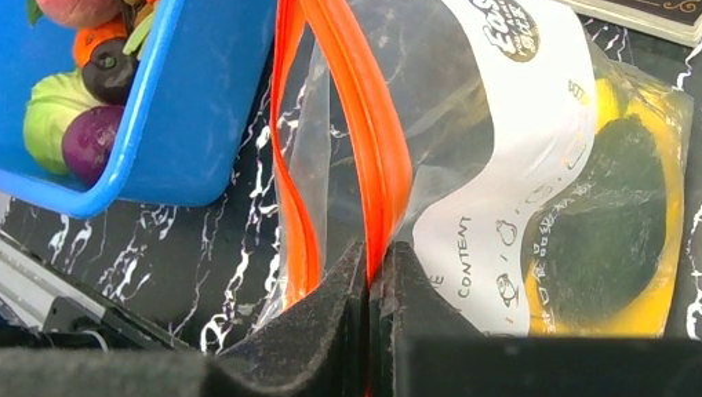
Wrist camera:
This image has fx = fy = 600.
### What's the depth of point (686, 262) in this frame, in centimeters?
Approximately 31.2 cm

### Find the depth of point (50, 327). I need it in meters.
Approximately 0.607 m

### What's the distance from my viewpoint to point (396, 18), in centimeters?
Approximately 14.1 cm

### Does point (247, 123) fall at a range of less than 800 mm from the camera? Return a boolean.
True

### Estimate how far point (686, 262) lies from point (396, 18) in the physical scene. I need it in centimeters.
Approximately 25.5 cm

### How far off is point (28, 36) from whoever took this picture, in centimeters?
Approximately 60.9 cm

